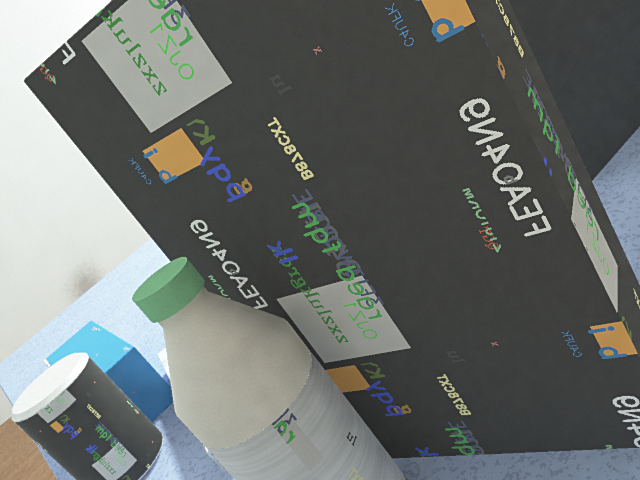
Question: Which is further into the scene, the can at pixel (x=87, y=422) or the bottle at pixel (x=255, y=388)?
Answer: the can

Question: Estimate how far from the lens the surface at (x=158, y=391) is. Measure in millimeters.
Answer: 578 millimeters

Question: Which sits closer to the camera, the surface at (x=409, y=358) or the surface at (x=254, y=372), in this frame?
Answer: the surface at (x=254, y=372)

